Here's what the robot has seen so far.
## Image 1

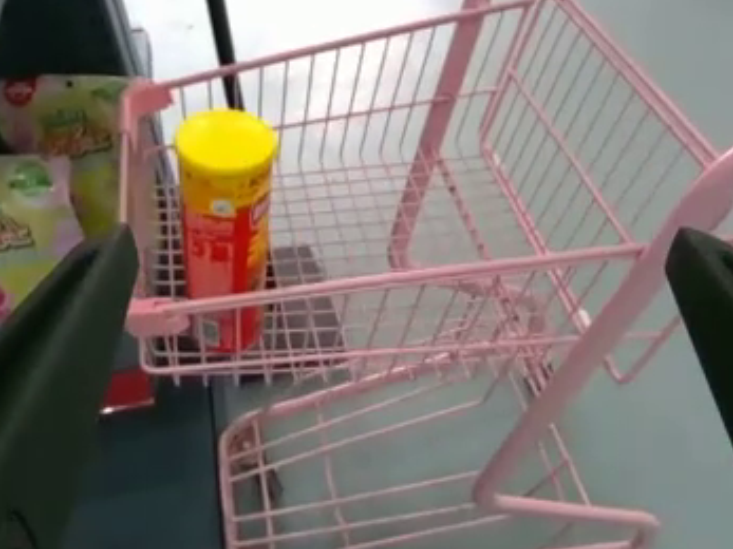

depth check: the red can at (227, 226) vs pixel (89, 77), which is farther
pixel (89, 77)
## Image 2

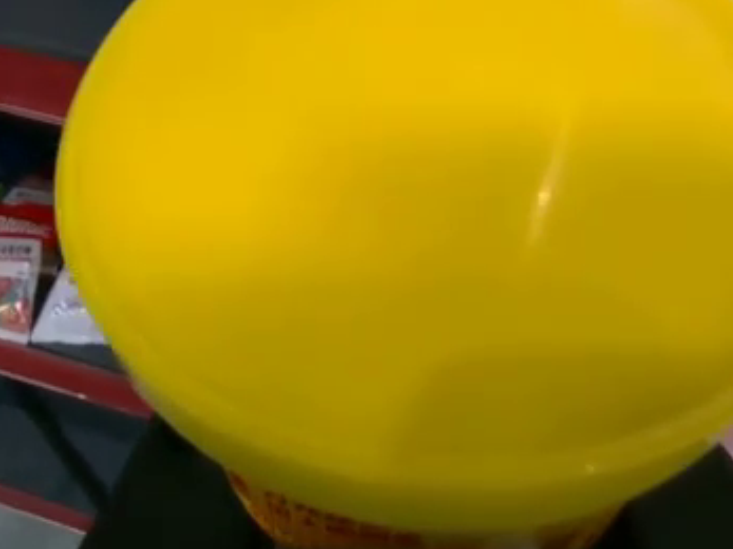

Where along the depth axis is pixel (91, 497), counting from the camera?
approx. 1054 mm
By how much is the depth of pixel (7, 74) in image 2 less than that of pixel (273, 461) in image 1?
738 mm
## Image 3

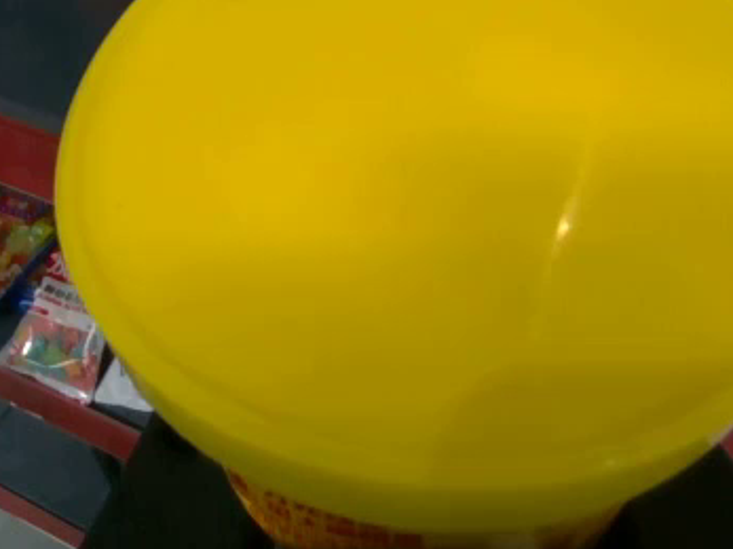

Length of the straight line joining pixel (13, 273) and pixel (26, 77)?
approx. 458 mm
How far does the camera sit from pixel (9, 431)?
approx. 1134 mm
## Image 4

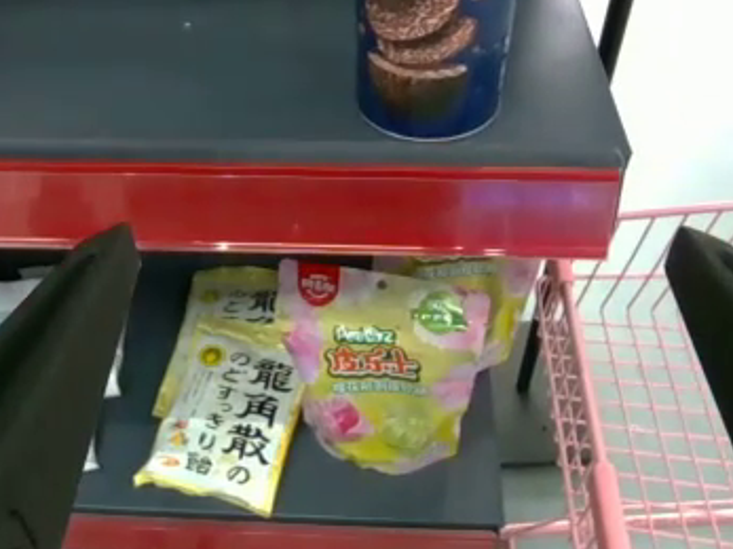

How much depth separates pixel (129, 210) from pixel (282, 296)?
approx. 264 mm
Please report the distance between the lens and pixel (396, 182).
approx. 293 mm
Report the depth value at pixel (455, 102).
approx. 282 mm
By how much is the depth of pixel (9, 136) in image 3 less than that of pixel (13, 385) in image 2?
768 mm
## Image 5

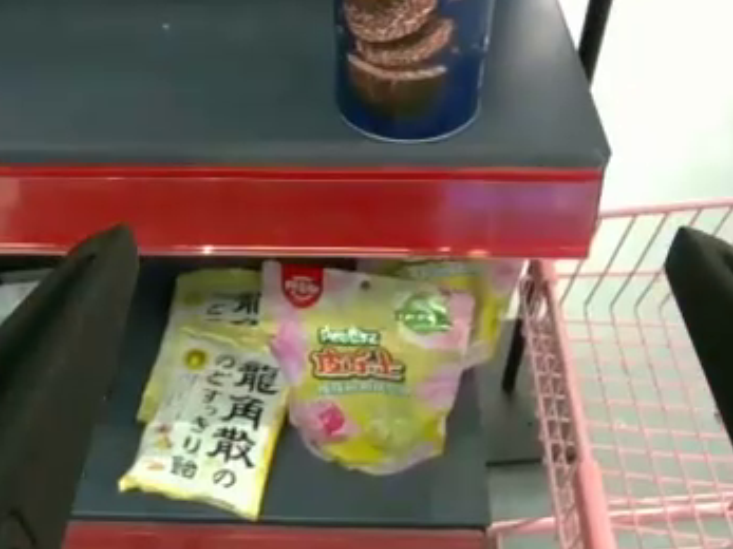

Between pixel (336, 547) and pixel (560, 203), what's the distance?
approx. 439 mm
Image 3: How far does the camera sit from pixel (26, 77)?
approx. 406 mm
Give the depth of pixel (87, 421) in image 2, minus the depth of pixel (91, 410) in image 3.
399 mm
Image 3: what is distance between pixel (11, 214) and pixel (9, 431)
approx. 470 mm
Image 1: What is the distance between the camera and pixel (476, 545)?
approx. 1101 mm
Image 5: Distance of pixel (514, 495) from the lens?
approx. 1175 mm
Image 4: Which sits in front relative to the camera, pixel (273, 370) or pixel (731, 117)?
pixel (273, 370)
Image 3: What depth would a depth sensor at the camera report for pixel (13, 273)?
approx. 796 mm
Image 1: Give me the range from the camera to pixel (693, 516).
approx. 1155 mm
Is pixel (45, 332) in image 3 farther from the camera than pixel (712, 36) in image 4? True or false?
false
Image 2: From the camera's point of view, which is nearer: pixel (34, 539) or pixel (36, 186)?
pixel (36, 186)
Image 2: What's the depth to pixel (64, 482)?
approx. 1070 mm
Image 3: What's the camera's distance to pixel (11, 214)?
approx. 846 mm
